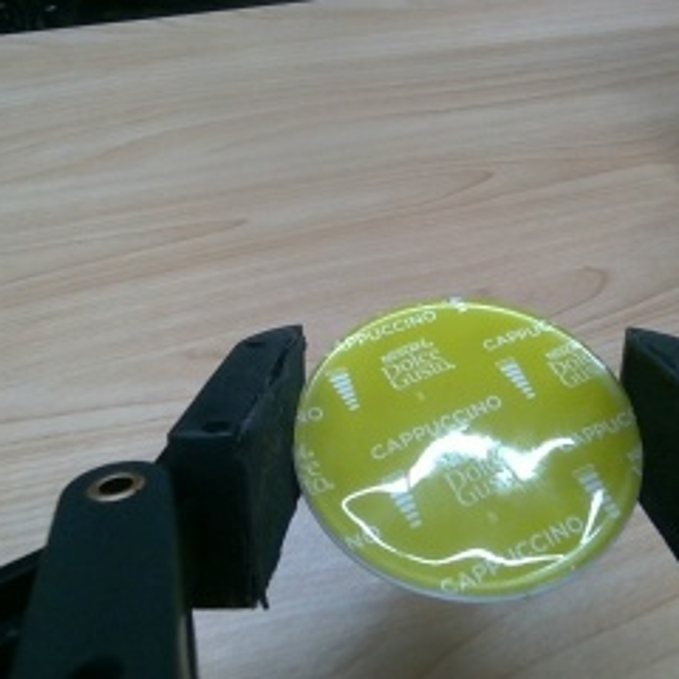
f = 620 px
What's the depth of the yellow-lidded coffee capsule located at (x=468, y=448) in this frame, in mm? Around 87 millimeters.
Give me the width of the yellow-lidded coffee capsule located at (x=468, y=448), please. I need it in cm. That'd be about 5.0 centimeters.
